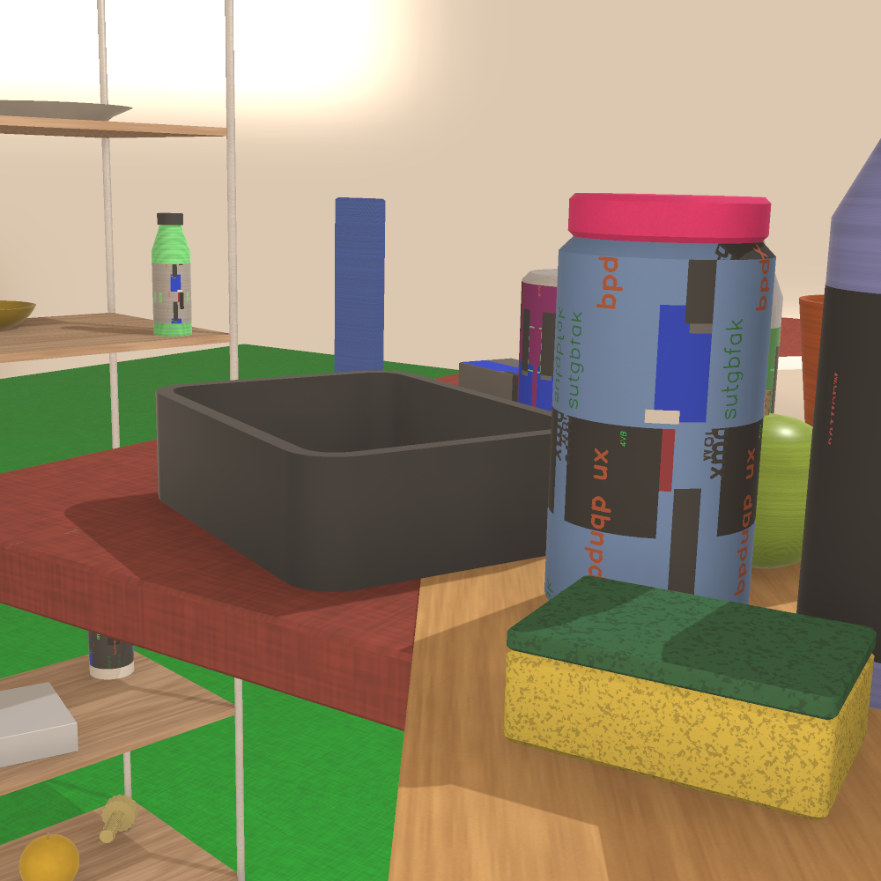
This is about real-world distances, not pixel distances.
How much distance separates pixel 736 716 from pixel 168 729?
1.293 meters

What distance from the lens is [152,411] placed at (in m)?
4.813

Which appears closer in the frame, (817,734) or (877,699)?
(817,734)

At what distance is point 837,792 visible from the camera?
318mm

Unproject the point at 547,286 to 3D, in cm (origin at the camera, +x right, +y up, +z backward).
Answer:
(5.5, 7.9, -62.4)

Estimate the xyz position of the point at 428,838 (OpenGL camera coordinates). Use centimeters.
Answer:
(-0.3, -9.7, -29.7)

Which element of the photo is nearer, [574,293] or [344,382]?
[574,293]

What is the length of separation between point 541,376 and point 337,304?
193.0 cm

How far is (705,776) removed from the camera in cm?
32.0

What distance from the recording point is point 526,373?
64.5cm

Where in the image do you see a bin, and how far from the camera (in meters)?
(357,493), 0.467 meters

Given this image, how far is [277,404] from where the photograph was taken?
63.7 centimetres

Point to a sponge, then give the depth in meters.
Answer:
(693, 692), 0.319 meters

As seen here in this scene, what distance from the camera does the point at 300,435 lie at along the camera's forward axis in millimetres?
648

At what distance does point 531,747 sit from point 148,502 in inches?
12.16

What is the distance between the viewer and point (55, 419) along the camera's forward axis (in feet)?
15.149

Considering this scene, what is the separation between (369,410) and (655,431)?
0.928 ft

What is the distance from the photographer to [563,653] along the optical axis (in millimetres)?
334

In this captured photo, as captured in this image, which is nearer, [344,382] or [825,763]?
[825,763]
